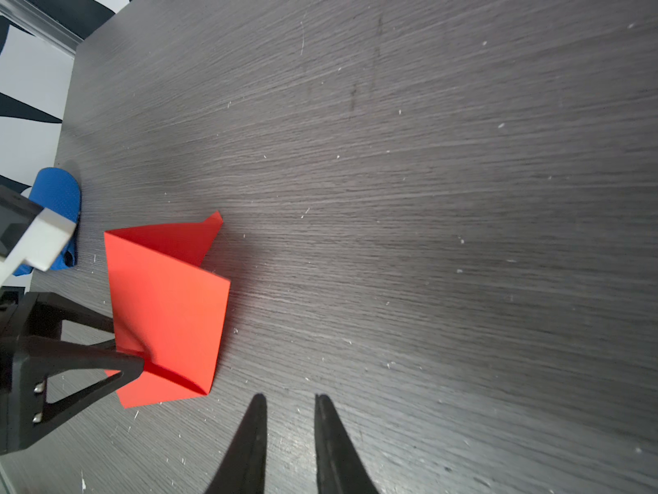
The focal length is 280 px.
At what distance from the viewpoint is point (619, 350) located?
0.123m

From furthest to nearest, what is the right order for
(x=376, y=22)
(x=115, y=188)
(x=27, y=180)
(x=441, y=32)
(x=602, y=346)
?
(x=27, y=180) → (x=115, y=188) → (x=376, y=22) → (x=441, y=32) → (x=602, y=346)

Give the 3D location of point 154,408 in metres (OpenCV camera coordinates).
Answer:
(-0.162, 0.140, 0.236)

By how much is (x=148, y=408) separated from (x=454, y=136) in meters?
0.319

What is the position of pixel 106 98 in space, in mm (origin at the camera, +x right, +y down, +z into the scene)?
(-339, -213, 383)

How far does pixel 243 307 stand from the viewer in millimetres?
207

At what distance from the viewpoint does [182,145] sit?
0.275m

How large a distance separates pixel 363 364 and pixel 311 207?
10.0 cm

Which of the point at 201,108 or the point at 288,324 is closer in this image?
the point at 288,324

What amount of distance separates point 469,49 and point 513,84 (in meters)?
0.032

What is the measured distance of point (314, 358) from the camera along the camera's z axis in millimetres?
176

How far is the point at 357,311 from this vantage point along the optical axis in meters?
0.169

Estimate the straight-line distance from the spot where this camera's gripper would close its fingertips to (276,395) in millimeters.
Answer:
103

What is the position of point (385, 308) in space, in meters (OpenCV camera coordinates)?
(0.031, 0.033, 0.163)

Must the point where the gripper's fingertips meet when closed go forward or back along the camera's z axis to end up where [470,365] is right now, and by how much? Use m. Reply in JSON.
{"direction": "forward", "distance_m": 0.050}

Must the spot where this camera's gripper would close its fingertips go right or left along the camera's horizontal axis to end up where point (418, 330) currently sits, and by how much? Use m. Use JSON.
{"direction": "right", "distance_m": 0.060}

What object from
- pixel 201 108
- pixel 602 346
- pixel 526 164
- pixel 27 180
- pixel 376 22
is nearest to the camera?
pixel 602 346

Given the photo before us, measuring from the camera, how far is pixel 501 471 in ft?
0.430

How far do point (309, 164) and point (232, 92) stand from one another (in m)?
0.121

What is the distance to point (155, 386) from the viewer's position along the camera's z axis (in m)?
0.210

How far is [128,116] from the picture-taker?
34.3 centimetres

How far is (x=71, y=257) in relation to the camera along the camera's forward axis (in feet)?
1.163

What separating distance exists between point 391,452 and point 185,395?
160 mm

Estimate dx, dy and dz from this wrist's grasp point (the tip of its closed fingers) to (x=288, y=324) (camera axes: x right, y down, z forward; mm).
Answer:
(-15, -2, 95)

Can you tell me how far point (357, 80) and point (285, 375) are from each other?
0.633ft

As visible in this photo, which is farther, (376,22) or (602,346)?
(376,22)

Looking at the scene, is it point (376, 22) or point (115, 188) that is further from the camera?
point (115, 188)
